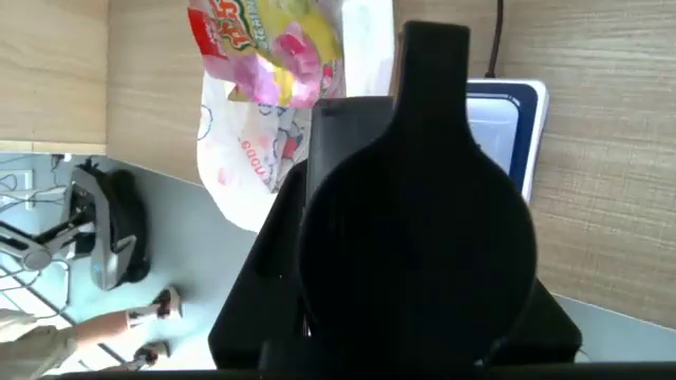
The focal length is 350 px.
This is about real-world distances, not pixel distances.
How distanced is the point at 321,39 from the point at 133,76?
0.401 metres

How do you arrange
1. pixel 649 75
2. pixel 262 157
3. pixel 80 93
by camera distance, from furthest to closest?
pixel 80 93
pixel 262 157
pixel 649 75

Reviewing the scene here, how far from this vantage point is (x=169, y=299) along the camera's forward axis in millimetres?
1724

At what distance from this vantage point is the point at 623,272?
0.279m

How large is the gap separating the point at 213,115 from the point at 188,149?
12.7 centimetres

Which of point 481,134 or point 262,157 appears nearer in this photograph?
point 481,134

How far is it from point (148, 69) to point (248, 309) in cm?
60.8

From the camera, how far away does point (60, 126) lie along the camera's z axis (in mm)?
618

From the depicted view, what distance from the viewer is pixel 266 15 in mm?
321

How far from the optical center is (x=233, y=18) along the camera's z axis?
0.294 metres

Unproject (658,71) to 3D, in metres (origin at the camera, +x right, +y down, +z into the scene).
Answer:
(0.241, -0.087, 0.256)

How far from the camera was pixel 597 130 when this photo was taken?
27.9cm

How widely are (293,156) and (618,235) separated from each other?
1.097ft

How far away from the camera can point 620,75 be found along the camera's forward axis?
26.7 centimetres

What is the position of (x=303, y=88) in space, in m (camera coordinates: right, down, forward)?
(-0.033, -0.101, 0.350)

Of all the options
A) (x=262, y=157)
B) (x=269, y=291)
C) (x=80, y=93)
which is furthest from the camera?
(x=80, y=93)

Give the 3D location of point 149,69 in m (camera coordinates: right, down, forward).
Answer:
(-0.306, -0.195, 0.562)

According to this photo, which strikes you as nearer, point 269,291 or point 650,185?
point 269,291

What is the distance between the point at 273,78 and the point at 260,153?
5.48 inches

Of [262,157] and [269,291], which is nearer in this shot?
[269,291]

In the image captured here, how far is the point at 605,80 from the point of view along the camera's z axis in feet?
0.893

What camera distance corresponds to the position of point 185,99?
1.712 ft

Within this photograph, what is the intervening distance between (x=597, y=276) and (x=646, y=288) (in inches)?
1.28
